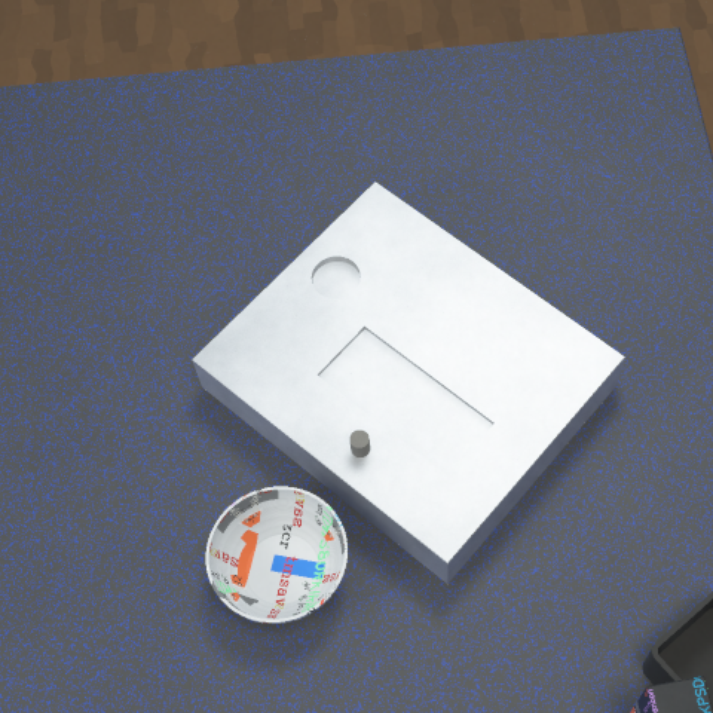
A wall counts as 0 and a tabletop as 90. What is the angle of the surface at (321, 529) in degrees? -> approximately 36 degrees
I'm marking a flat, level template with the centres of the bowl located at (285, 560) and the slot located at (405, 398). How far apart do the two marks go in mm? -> approximately 124mm
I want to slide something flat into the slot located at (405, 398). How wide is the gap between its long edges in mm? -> approximately 46mm
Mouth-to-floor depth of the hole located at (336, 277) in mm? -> approximately 6mm
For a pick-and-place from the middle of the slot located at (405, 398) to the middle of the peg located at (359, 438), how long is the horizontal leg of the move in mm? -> approximately 43mm
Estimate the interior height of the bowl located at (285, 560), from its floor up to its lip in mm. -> approximately 31mm
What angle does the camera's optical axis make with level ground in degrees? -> approximately 63 degrees
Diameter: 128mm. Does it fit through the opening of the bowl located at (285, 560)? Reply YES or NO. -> NO
